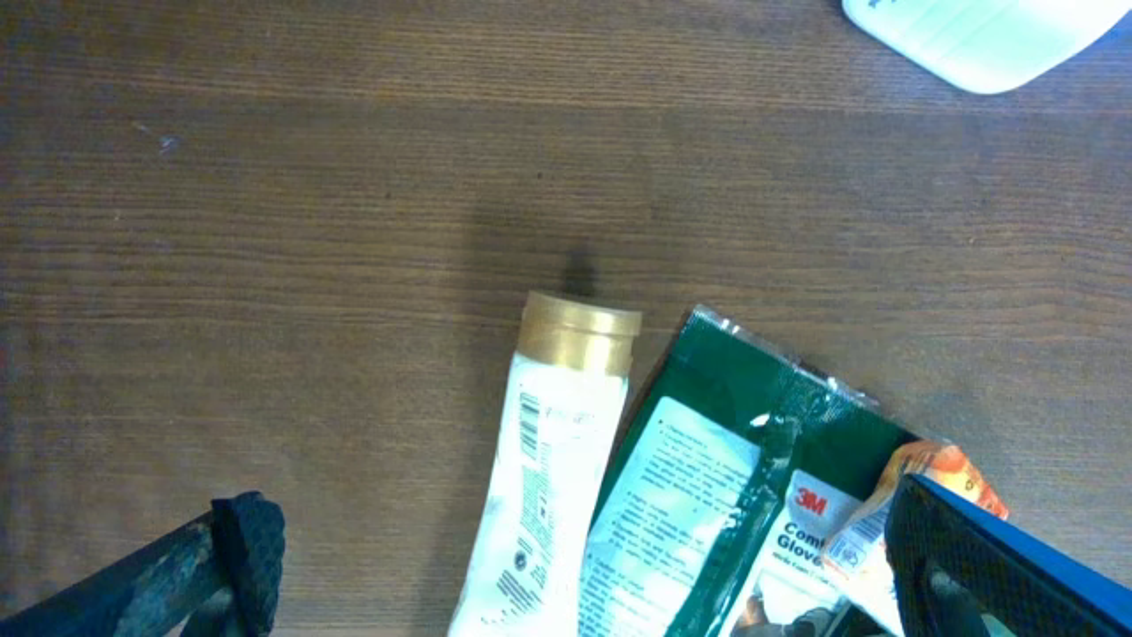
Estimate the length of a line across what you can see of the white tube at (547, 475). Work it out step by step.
Real size ≈ 4.3 cm
Opposite edges: (493, 464), (599, 486)
Apparent size = √((599 - 493)² + (486 - 464)²) = 108 px
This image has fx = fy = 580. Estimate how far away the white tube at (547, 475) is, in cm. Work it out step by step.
Distance from the camera = focal length · real size / apparent size = 580 · 4.3 / 108 = 23.1 cm
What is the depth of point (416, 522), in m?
0.269
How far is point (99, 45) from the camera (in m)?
0.261
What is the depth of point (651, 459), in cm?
26.2
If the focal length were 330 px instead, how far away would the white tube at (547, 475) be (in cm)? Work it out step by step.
Distance from the camera = focal length · real size / apparent size = 330 · 4.3 / 108 = 13.1 cm
